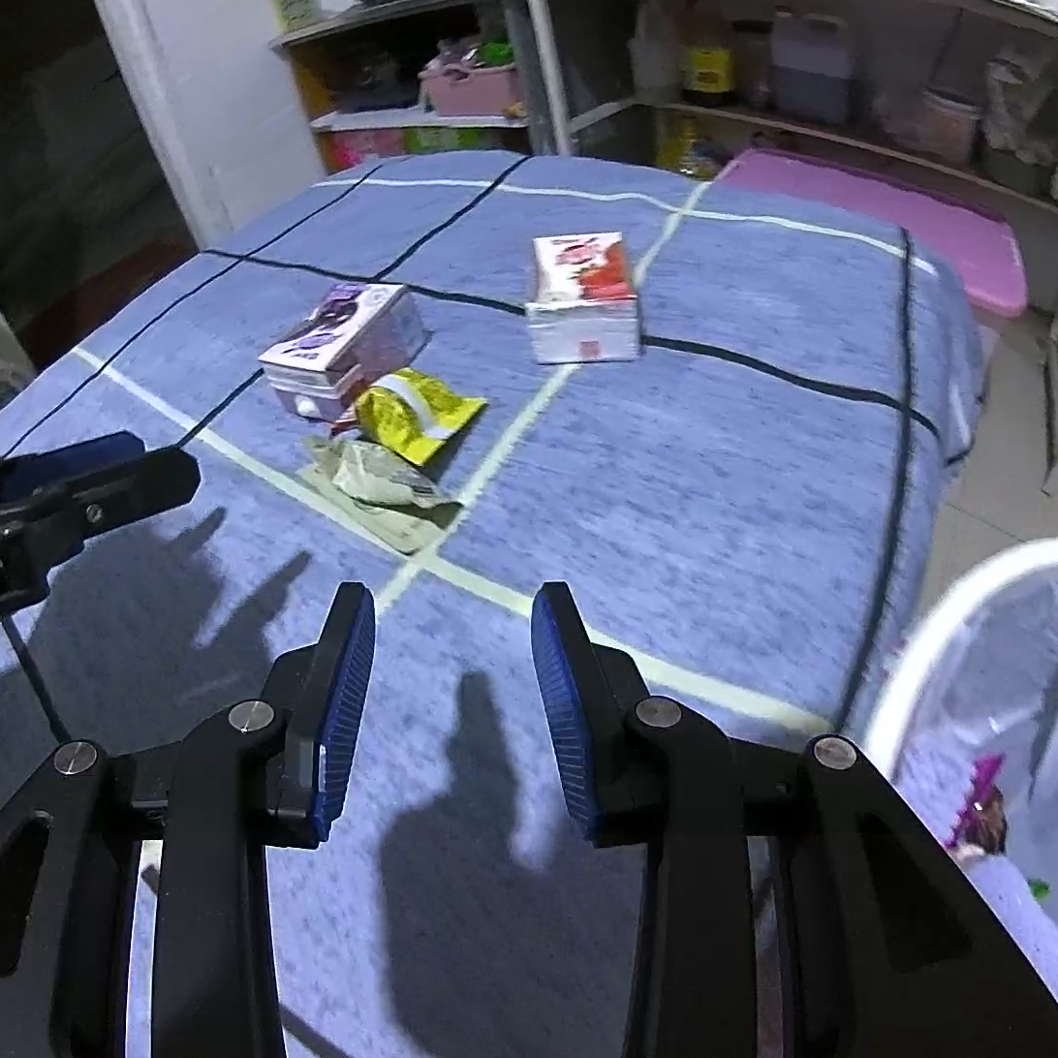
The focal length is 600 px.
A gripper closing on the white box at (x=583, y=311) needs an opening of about 5.0 cm.
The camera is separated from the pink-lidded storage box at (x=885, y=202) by 70.7 cm.
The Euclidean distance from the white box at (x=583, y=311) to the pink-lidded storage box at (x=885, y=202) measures 85.3 cm.
